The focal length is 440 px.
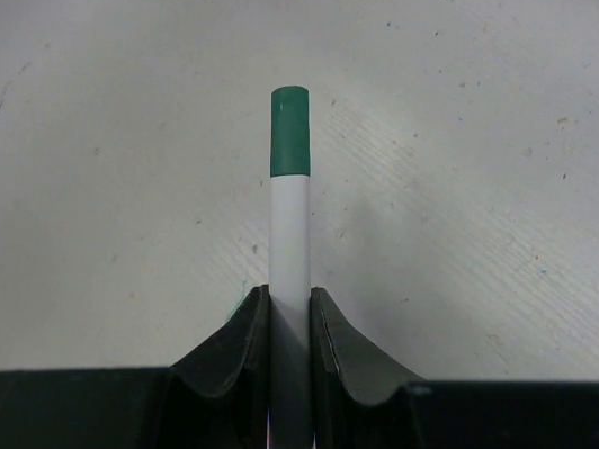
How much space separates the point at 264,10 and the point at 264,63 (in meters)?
0.032

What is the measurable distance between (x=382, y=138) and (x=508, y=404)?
7.39 inches

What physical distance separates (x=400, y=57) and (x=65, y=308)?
230mm

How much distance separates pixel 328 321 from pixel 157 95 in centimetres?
19.9

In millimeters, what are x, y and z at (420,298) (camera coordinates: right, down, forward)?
(53, 33, 194)

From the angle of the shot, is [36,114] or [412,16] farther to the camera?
[36,114]

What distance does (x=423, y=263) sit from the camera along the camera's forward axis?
7.73 inches

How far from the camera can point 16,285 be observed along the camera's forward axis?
0.270 metres

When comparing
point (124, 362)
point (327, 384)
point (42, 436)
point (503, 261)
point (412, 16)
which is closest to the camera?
point (42, 436)

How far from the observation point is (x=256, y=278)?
0.723ft

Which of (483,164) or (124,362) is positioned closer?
(483,164)

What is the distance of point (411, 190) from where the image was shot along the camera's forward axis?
0.203 meters

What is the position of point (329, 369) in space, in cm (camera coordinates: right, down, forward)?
(0.5, 2.7, 8.1)

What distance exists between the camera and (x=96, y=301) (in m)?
0.249

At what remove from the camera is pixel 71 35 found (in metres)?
0.287

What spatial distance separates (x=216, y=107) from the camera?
0.243 m

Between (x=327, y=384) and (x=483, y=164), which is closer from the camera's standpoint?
(x=327, y=384)

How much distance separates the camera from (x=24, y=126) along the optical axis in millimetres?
289

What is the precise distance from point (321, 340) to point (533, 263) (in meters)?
0.125

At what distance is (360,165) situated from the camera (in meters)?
0.212

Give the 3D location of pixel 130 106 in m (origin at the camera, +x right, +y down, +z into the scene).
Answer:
(-0.101, -0.071, 0.262)

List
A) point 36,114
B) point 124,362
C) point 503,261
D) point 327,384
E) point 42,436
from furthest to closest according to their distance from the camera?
point 36,114
point 124,362
point 503,261
point 327,384
point 42,436

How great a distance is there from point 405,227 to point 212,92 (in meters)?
0.130
